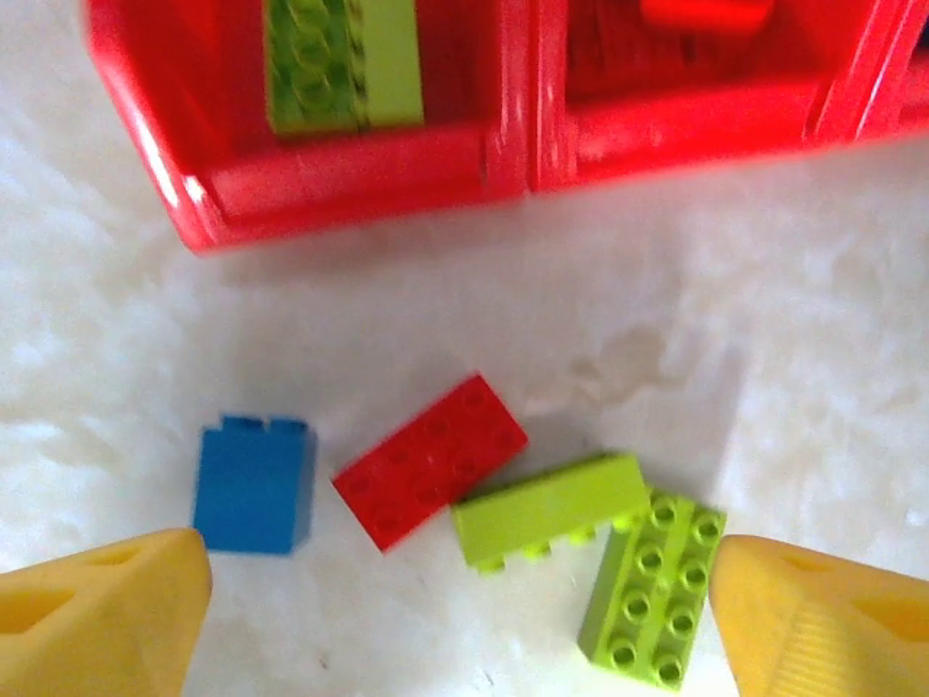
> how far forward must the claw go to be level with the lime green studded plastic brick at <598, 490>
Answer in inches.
It's 3.1 inches.
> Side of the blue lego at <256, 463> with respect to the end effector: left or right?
I'd say left.
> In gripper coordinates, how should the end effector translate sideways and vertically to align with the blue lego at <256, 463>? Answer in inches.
The alignment correction needed for the blue lego at <256, 463> in gripper coordinates is 2.6 inches left and 1.6 inches down.
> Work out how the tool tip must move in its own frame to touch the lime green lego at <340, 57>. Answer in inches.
The TCP reaches the lime green lego at <340, 57> after a tool-frame translation of 1.8 inches left, 3.1 inches up and 6.6 inches forward.
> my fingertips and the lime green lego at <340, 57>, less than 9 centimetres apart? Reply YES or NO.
NO
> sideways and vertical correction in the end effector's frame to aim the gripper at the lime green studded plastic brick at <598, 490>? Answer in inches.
Move the gripper 1.8 inches right and 2.0 inches down.
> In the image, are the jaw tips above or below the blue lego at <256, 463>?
In the image, the jaw tips are below the blue lego at <256, 463>.
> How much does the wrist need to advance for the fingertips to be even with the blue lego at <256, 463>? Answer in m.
Estimated 0.078 metres.
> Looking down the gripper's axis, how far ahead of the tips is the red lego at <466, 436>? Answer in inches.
3.7 inches from the fingertips.
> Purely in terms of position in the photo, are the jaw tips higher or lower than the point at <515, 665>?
In the photo, the jaw tips appear higher than the point at <515, 665>.
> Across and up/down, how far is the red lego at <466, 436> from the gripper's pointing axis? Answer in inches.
To line the gripper up with the red lego at <466, 436> in its own frame, it should move 0.1 inches right and 1.6 inches down.
